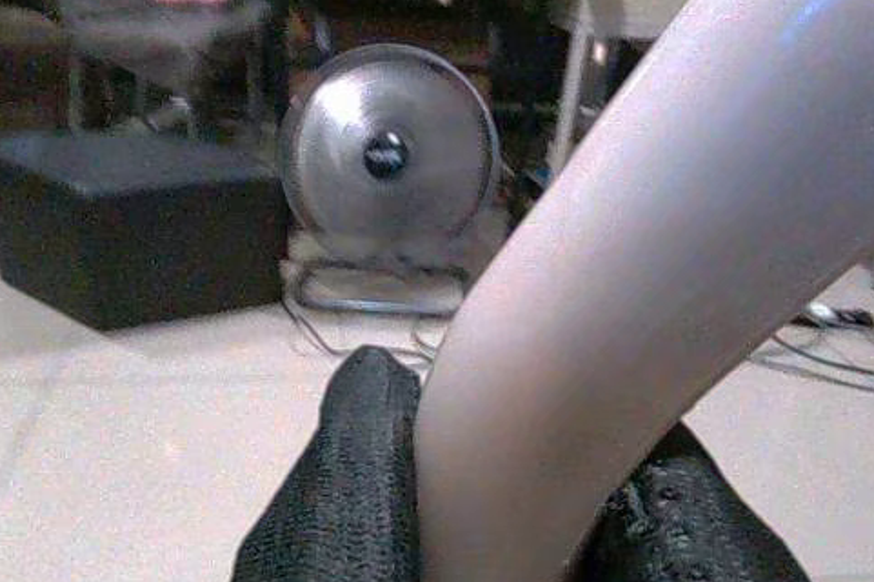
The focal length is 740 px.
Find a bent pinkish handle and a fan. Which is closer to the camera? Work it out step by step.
Bent pinkish handle: pixel (713, 215), depth ≈ 5.9 cm
Fan: pixel (389, 151), depth ≈ 135.8 cm
Comparison: 5.9 < 135.8
Closer to the camera: bent pinkish handle
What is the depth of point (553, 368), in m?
0.06
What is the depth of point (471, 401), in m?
0.07
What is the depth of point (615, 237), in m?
0.06
